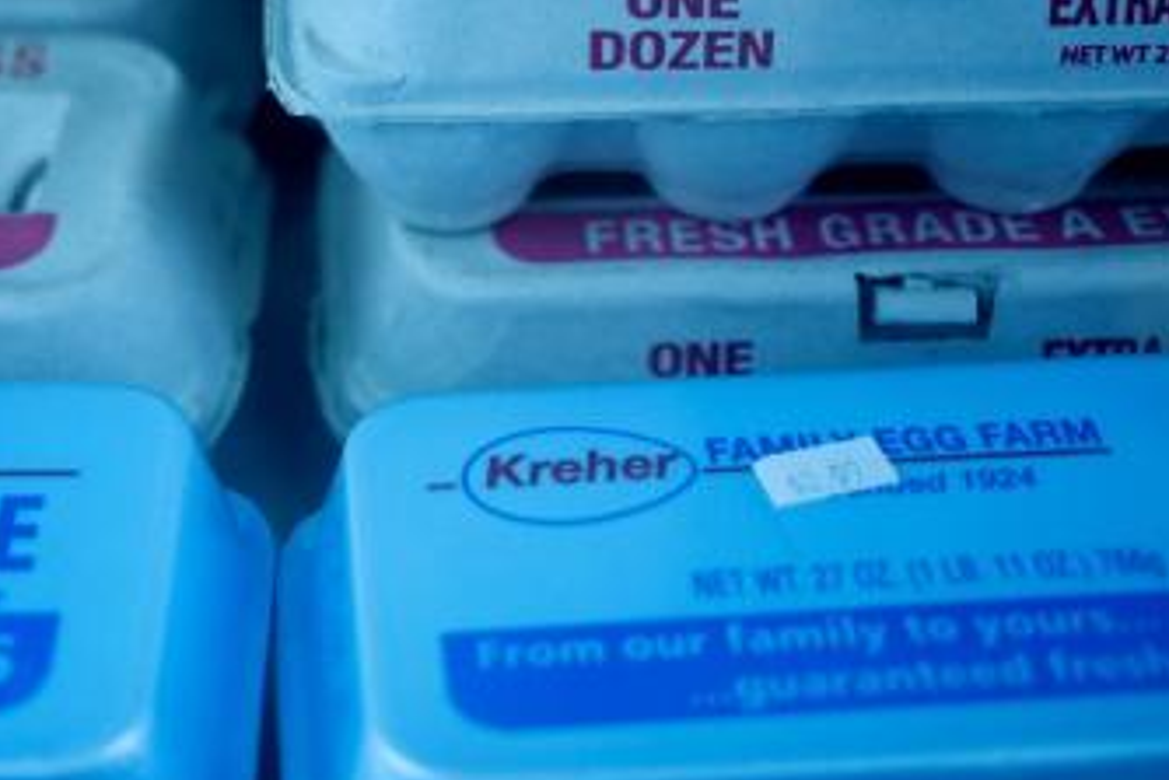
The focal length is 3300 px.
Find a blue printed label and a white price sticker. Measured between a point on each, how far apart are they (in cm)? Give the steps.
Blue printed label: pixel (827, 662), depth ≈ 51.8 cm
White price sticker: pixel (824, 473), depth ≈ 55.1 cm
Offset in the image plane ≈ 2.7 cm
Depth offset = 55.1 - 51.8 = 3.3 cm
Straight-line distance = √(offset in the image plane² + depth offset²) = √(2.7² + 3.3²) = 4.3 cm
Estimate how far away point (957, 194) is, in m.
0.61
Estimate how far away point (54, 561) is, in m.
0.54
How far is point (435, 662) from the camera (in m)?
0.52
